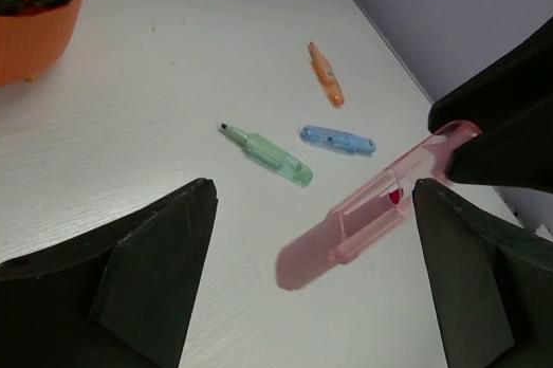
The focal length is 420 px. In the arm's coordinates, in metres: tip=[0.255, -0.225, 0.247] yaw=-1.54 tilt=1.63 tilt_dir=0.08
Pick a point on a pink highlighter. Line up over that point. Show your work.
Pink highlighter: at (382, 204)
Spot straight below the gripper: (140, 354)
Error right in the image ≈ 0.030 m
Error up in the image ≈ 0.002 m
Image right, in the arm's axes = (cos(yaw), sin(yaw)) = (cos(-1.54), sin(-1.54)) = (0.031, -1.000)
Image up, in the arm's axes = (-sin(yaw), cos(yaw)) = (1.000, 0.031)
Move = error right * image right + error up * image up = 0.030 * (0.031, -1.000) + 0.002 * (1.000, 0.031) = (0.003, -0.030) m
Goal = tip + move = (0.255, -0.225) + (0.003, -0.030) = (0.258, -0.255) m
Distance to move = sqrt(0.003^2 + (-0.030)^2) = 0.030 m
Lined up already (within 0.02 m)? 0.030 >= 0.02, so no
